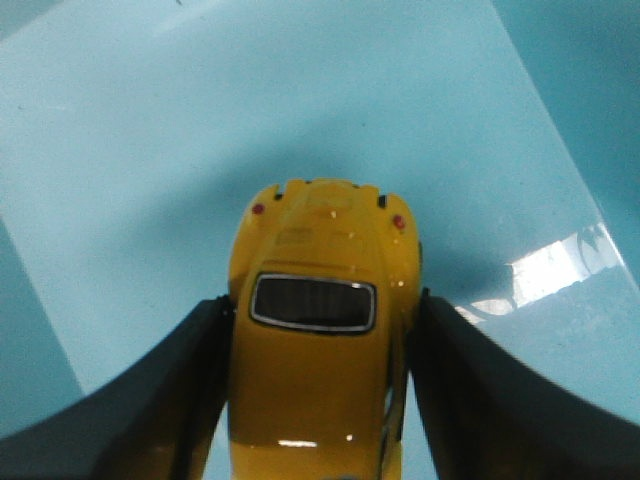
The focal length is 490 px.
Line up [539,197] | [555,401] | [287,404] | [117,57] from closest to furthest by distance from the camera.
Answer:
[555,401] → [287,404] → [539,197] → [117,57]

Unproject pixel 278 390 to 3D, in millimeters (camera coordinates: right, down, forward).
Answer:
(-9, 35, 99)

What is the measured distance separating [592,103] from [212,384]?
0.143 meters

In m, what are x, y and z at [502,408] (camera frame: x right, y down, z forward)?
(0.026, 0.028, 0.072)

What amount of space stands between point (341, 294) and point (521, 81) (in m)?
0.126

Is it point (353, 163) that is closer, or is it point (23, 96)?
point (353, 163)

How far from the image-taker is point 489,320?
188 mm

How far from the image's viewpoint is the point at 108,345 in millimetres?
213

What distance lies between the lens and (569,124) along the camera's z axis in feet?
0.573

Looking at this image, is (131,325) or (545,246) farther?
(131,325)

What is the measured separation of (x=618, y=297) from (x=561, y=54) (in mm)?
89

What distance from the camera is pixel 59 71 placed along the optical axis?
0.697 feet

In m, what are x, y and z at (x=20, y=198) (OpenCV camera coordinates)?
(-0.132, -0.008, 0.218)

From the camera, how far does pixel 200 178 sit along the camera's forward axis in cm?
20.5

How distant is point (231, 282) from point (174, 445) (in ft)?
0.131

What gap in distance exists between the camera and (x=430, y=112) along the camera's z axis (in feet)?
0.619

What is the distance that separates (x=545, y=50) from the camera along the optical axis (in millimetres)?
167

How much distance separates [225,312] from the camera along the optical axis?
4.53 inches

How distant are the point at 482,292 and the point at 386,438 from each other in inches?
3.79

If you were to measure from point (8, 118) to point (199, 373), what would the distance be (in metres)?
0.182

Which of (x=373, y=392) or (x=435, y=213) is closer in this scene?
(x=373, y=392)

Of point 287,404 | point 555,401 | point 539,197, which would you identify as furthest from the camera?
point 539,197

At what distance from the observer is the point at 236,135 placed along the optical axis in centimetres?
20.2
